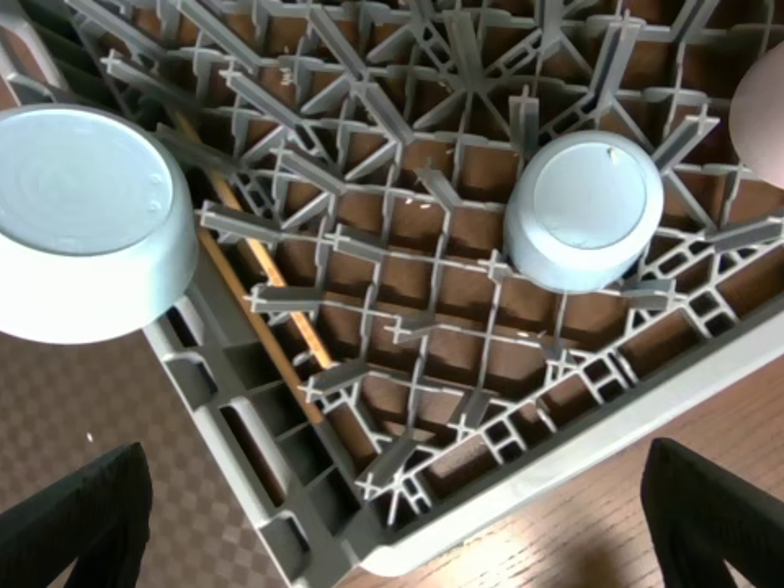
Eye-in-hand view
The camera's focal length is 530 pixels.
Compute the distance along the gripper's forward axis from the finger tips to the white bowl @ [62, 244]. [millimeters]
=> 138 mm
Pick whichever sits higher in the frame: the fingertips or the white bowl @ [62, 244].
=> the white bowl @ [62, 244]
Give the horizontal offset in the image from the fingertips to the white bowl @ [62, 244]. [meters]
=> 0.143 m to the left
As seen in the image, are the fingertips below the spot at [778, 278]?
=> yes
